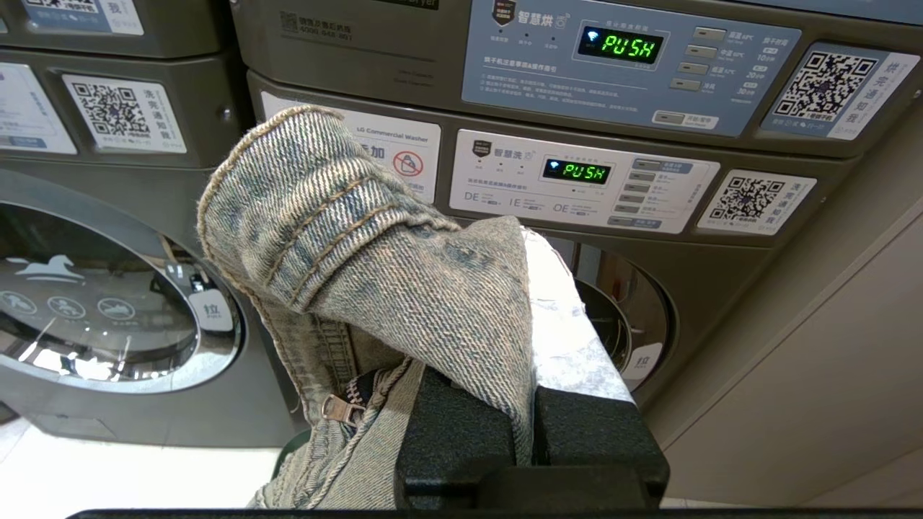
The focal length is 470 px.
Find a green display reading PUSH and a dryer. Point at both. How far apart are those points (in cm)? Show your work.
Green display reading PUSH: at (610, 44), depth: about 41.2 cm
Dryer: at (658, 125), depth: about 46.6 cm
Offset in the image plane: about 8.5 cm
Depth offset = 46.6 - 41.2 = 5.4 cm
Straight-line distance = sqrt(offset in the image plane^2 + depth offset^2) = sqrt(8.5^2 + 5.4^2) = 10.1 cm
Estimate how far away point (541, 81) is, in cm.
43.7
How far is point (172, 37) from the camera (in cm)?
46.0
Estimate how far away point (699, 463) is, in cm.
104.3
